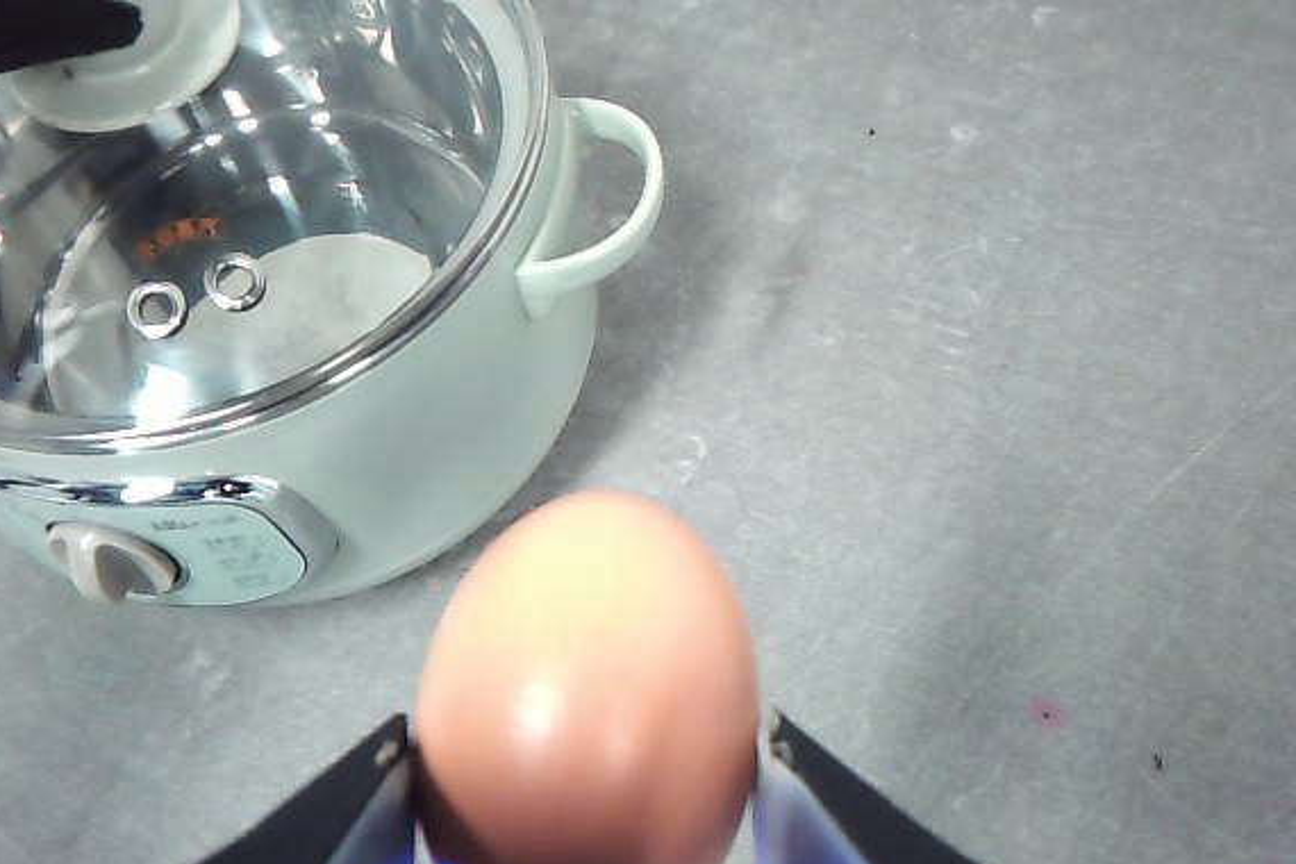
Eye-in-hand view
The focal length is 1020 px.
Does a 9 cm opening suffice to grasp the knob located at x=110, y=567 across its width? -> yes
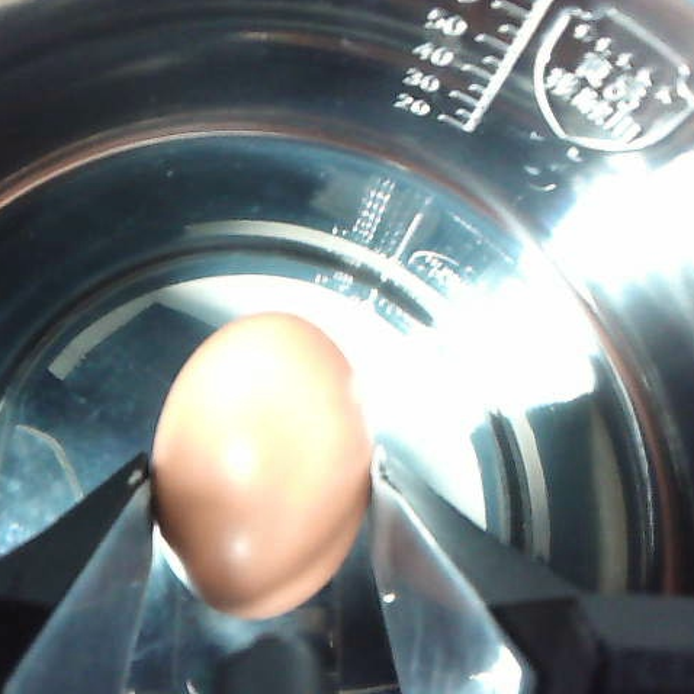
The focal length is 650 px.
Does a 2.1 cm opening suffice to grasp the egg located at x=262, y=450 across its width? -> no
